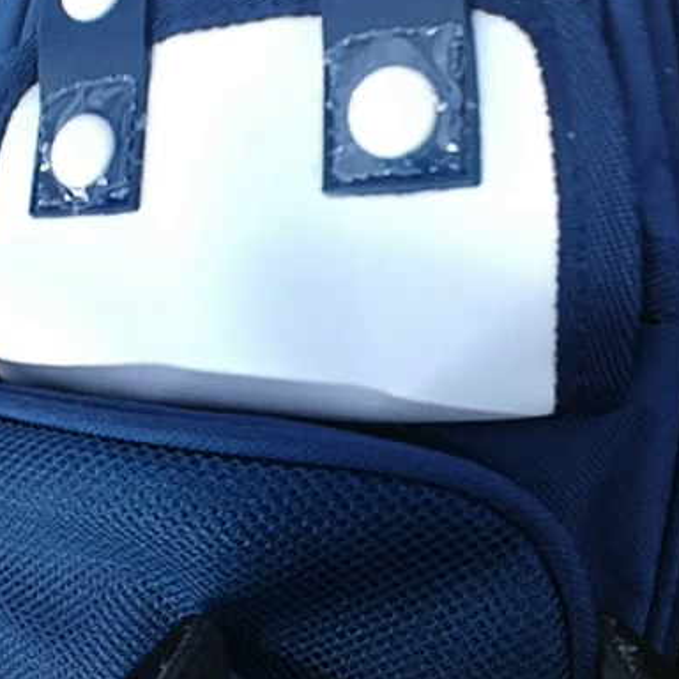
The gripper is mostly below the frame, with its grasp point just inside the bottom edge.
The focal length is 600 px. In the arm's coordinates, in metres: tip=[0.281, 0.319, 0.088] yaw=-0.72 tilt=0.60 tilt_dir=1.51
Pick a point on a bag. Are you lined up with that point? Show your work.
Bag: at (365, 478)
Spot straight below the gripper: (396, 646)
Offset right in the picture ~ 0.001 m
Offset up in the picture ~ 0.033 m
Picture right, in the arm's axes = (cos(yaw), sin(yaw)) = (cos(-0.72), sin(-0.72)) = (0.752, -0.659)
Picture up, in the arm's axes = (-sin(yaw), cos(yaw)) = (0.659, 0.752)
Move = offset right * picture right + offset up * picture up = 0.001 * (0.752, -0.659) + 0.033 * (0.659, 0.752) = (0.022, 0.024) m
Goal = tip + move = (0.281, 0.319) + (0.022, 0.024) = (0.303, 0.343) m
Distance to move = sqrt(0.022**2 + 0.024**2) = 0.033 m
Lined up (within 0.02 m)? 0.033 >= 0.02, so no
